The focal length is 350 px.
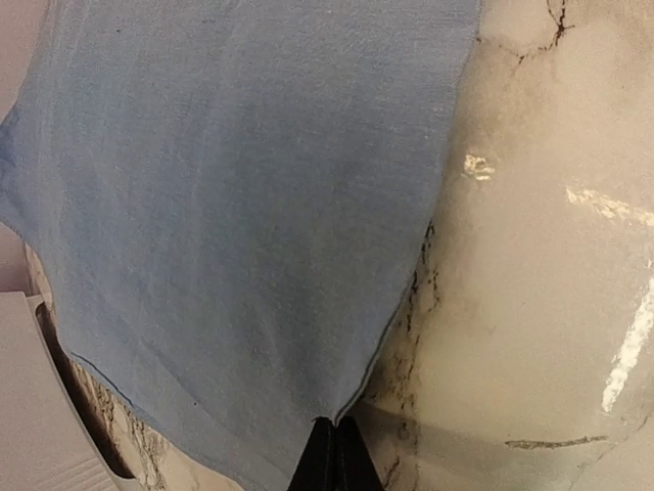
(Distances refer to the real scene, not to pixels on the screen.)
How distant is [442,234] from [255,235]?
0.059m

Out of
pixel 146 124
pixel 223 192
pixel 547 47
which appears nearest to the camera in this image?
pixel 547 47

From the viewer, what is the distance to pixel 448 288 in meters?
0.079

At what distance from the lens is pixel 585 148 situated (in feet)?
0.192

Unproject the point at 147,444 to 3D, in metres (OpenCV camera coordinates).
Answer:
(-0.133, 0.137, 0.197)

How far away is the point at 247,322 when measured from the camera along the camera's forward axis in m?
0.117

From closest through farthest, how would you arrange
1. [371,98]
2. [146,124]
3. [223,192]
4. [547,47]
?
[547,47] < [371,98] < [223,192] < [146,124]

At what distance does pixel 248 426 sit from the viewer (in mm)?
128

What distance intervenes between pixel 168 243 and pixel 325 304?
0.266ft

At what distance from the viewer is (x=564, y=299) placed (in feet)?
0.213

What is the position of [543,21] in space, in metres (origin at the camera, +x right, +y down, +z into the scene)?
(0.048, -0.053, 0.057)

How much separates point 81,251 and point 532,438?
0.885 feet

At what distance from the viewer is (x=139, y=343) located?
17.1 centimetres

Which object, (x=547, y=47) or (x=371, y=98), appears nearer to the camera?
(x=547, y=47)

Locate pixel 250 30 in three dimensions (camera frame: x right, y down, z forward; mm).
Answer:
(-28, -75, 98)

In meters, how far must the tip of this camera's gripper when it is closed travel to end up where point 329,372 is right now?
0.018

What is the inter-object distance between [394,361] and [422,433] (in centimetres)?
2.4

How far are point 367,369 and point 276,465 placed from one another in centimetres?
7.1

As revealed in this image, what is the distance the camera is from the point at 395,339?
0.291 feet

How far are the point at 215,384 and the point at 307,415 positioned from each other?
0.049 m

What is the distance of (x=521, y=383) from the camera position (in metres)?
0.072

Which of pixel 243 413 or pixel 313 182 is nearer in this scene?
pixel 313 182

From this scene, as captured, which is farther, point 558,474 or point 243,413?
point 243,413

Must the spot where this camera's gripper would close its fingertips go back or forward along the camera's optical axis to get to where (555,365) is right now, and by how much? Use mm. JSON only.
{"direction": "back", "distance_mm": 26}

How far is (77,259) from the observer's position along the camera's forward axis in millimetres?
207

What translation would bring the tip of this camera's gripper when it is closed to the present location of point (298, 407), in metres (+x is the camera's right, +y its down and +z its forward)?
(-0.013, 0.000, 0.017)

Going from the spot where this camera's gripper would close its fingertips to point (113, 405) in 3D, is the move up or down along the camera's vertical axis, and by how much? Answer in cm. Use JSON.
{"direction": "down", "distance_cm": 7.0}
